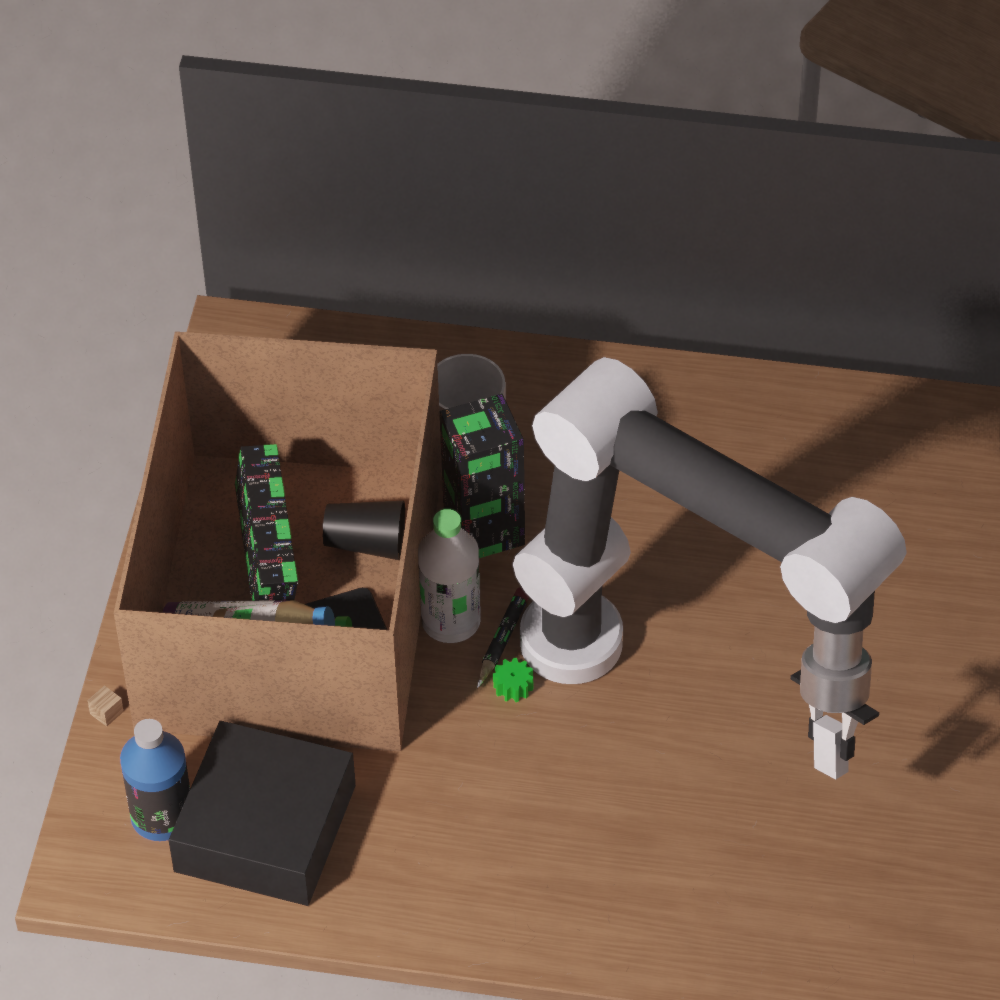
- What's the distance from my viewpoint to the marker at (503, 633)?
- 3.85 metres
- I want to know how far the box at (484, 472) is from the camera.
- 3.82 metres
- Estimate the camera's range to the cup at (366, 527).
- 3.89 metres
